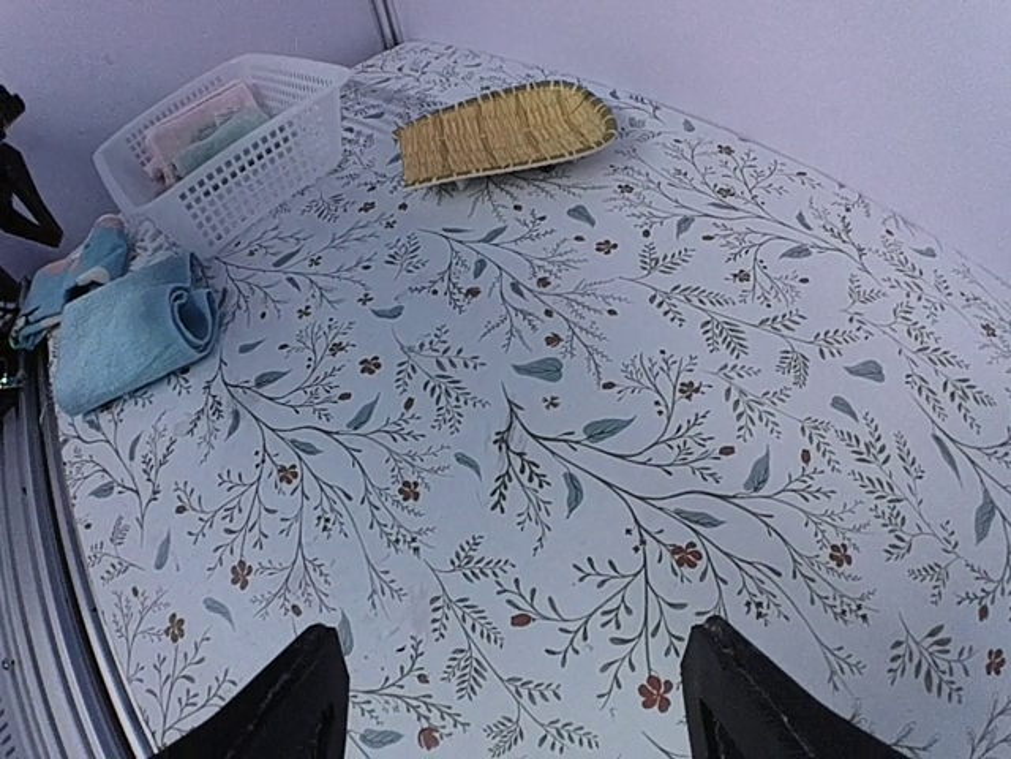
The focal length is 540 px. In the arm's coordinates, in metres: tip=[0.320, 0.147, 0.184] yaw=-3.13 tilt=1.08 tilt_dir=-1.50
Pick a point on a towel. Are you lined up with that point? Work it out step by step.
Towel: pixel (142, 328)
Spot straight below the gripper: (560, 690)
Error right in the image ≈ -0.321 m
Error up in the image ≈ 0.247 m
Image right, in the arm's axes = (cos(yaw), sin(yaw)) = (cos(-3.13), sin(-3.13)) = (-1.000, -0.012)
Image up, in the arm's axes = (-sin(yaw), cos(yaw)) = (0.012, -1.000)
Move = error right · image right + error up · image up = -0.321 · (-1.000, -0.012) + 0.247 · (0.012, -1.000) = (0.324, -0.243) m
Target = tip + move = (0.320, 0.147) + (0.324, -0.243) = (0.644, -0.096) m
Distance to move = √(0.324² + (-0.243)²) = 0.405 m
Lined up (within 0.02 m)? 0.405 ≥ 0.02, so no
